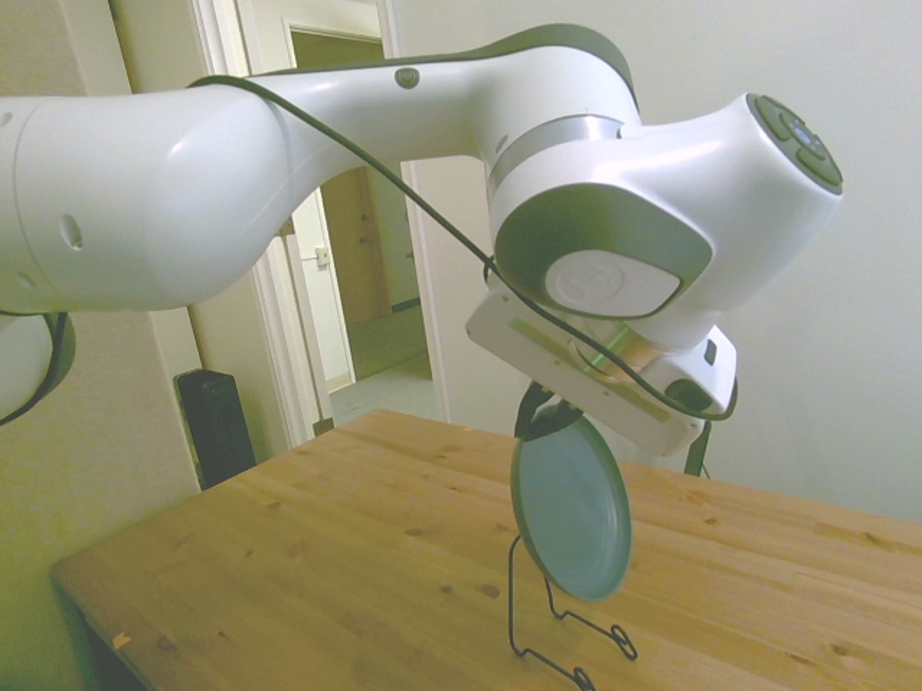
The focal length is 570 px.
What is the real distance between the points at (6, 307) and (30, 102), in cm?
10.2
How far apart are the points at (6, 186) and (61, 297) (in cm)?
5.6
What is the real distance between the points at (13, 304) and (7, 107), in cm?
9.4
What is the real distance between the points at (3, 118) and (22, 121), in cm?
1.0
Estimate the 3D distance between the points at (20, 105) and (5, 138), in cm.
2.4
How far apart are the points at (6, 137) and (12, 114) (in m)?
0.016
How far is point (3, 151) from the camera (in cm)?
25.1
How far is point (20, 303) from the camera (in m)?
0.287
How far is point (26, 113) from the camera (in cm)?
26.1
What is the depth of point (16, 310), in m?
0.297
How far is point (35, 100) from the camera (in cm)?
27.1
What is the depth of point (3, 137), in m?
0.253
